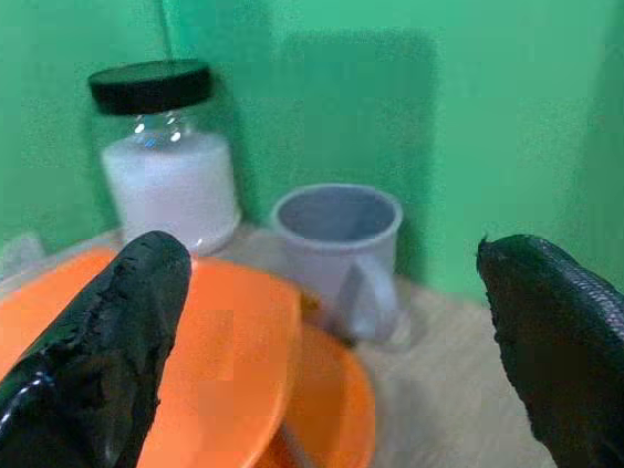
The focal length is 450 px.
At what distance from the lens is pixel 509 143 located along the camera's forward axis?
27.4 centimetres

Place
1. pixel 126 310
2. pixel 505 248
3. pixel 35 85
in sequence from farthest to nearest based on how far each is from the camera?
pixel 35 85, pixel 505 248, pixel 126 310

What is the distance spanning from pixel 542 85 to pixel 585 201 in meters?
0.071

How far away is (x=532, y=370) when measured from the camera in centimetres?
8.2

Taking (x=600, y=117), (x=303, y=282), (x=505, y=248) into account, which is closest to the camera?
(x=505, y=248)

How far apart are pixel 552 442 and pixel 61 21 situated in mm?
444

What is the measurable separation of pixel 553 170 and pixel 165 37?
1.202ft

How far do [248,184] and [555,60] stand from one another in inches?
11.27

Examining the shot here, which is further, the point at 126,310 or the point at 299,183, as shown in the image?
the point at 299,183

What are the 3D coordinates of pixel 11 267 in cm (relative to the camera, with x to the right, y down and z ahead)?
(-26.8, 3.0, 39.5)

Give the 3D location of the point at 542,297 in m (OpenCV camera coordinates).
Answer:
(0.039, 0.011, 0.077)

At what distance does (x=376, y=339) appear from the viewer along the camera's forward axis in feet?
1.012

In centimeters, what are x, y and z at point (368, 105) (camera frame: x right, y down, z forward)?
(4.2, -9.4, 32.7)

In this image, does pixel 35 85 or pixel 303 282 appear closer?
pixel 303 282

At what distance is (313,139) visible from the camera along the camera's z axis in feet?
1.225

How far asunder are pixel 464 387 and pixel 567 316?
8.67 inches

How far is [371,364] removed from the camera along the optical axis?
291mm

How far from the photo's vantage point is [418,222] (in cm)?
33.8

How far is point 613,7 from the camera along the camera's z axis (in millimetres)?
215

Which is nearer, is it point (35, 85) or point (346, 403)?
point (346, 403)

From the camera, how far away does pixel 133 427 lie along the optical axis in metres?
0.071

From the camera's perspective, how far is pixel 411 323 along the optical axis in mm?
322

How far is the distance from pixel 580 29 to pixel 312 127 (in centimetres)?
19.8
